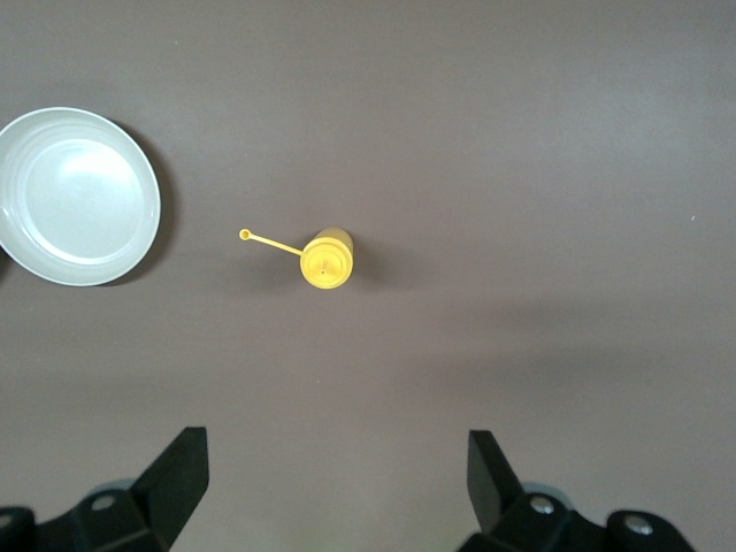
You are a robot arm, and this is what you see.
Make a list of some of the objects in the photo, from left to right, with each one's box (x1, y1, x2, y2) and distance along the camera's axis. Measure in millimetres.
1. white plate: [0, 108, 161, 286]; 515 mm
2. yellow plastic bottle: [239, 227, 353, 289]; 391 mm

